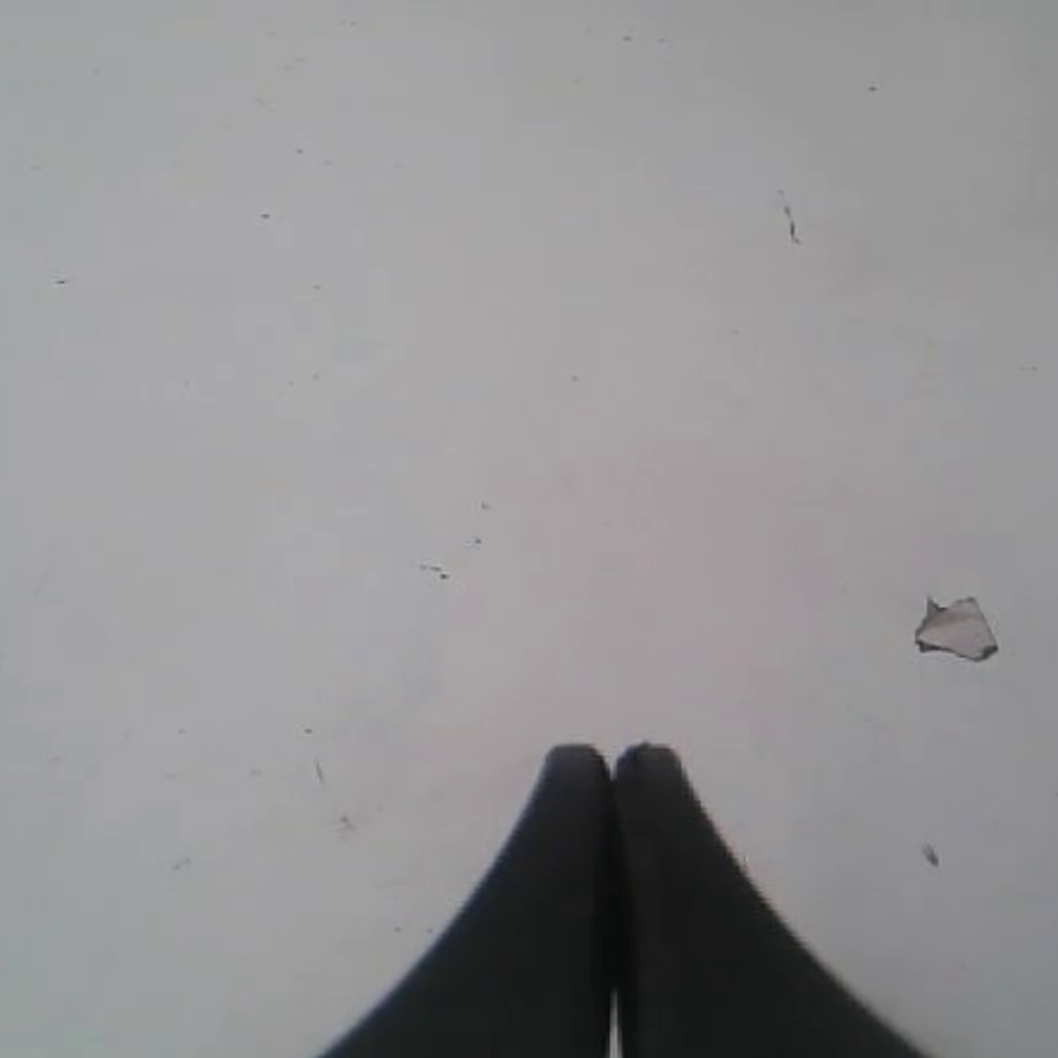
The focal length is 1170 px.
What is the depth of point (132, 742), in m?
0.284
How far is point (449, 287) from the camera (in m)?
0.436
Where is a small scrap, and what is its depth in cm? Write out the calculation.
Position in the image: (956, 625)
Endpoints: (916, 629), (992, 629)
Size in the image = 992 − 916 = 76 px
True size ≈ 2.0 cm
Depth = focal length × true size / size in the image = 1170 × 2.0 / 76 = 30.8 cm
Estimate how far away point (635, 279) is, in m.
0.442
